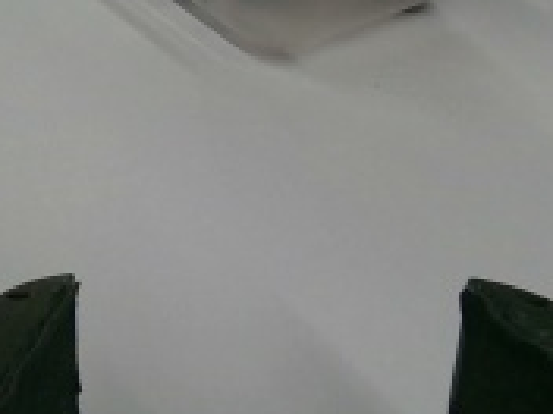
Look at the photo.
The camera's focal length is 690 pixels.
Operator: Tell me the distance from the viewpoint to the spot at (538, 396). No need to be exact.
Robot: around 8 cm
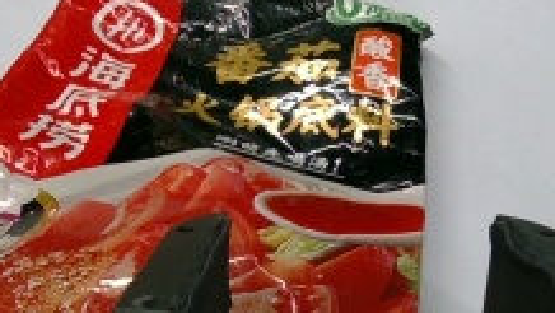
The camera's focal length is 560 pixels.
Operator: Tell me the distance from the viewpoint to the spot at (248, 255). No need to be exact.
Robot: around 13 cm
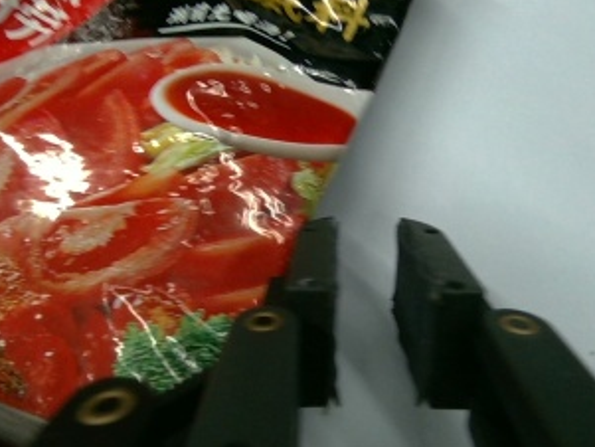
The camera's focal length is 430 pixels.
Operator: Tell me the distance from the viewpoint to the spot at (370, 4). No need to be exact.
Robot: around 13 cm
